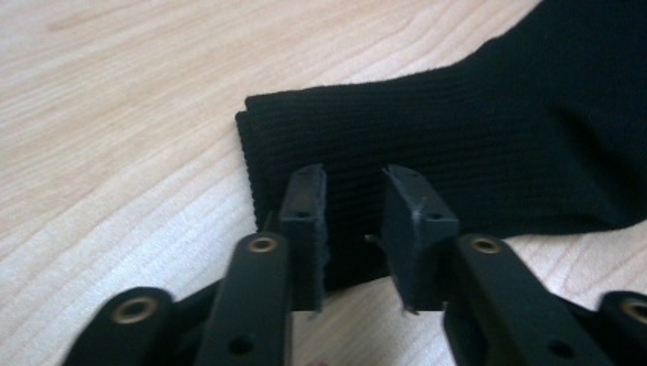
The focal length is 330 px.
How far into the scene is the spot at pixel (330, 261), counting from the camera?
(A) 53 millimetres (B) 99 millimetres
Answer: B
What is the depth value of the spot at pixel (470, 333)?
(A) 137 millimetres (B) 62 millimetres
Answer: B
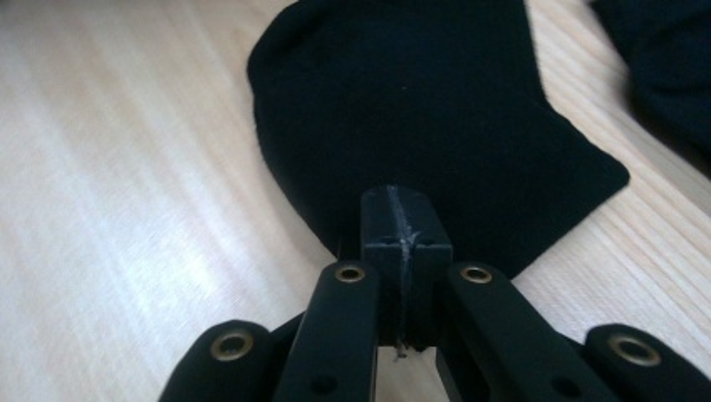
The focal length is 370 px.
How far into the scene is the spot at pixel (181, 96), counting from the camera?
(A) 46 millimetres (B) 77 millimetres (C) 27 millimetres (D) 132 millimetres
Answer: D
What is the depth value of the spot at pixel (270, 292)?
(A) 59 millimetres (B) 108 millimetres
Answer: B
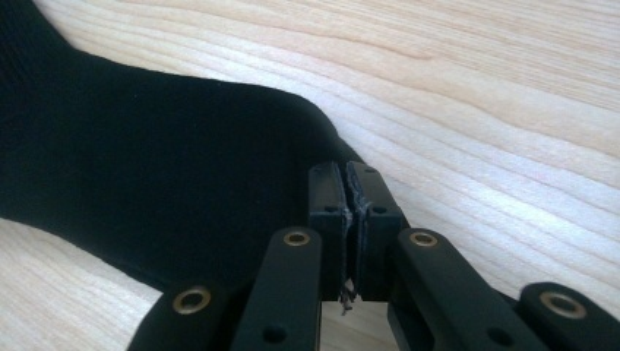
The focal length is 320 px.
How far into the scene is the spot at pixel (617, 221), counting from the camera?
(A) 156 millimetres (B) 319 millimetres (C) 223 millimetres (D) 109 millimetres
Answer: D
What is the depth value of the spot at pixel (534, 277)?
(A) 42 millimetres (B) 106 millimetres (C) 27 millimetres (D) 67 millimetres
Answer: B
